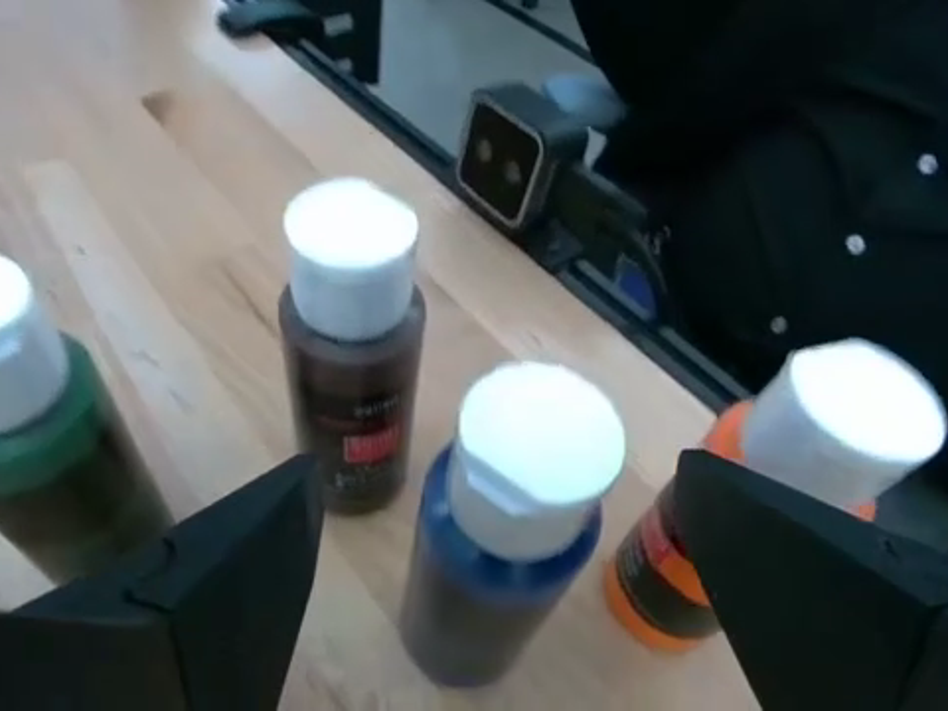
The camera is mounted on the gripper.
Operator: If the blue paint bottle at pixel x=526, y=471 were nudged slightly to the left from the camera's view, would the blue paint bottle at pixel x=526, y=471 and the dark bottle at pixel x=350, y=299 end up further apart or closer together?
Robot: closer together
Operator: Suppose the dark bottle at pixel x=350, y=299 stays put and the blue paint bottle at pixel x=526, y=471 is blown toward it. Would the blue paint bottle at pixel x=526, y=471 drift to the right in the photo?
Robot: no
